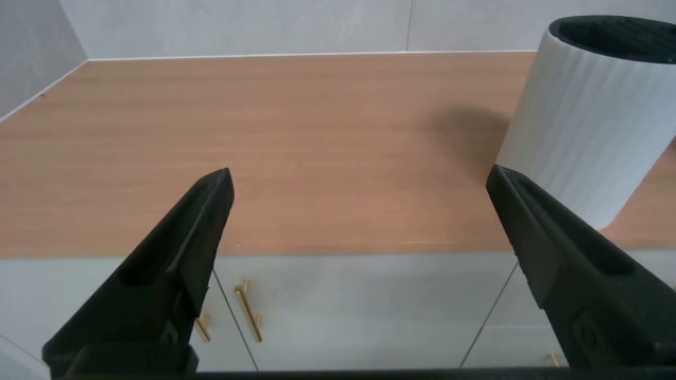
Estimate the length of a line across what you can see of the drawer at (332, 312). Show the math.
True span: about 39.5 cm
Endpoints: (233, 314), (489, 309)
Span in pixels = sqrt((489 - 233)^2 + (314 - 309)^2) = 256 px
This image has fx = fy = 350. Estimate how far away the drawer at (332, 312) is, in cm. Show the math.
Distance = focal length * true span / span in pixels = 350 * 39.5 / 256 = 54.0 cm
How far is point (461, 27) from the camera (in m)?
0.819
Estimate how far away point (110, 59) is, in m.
0.846
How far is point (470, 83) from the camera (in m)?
0.720
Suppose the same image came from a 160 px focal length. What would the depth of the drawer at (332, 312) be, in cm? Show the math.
Distance = focal length * true span / span in pixels = 160 * 39.5 / 256 = 24.7 cm
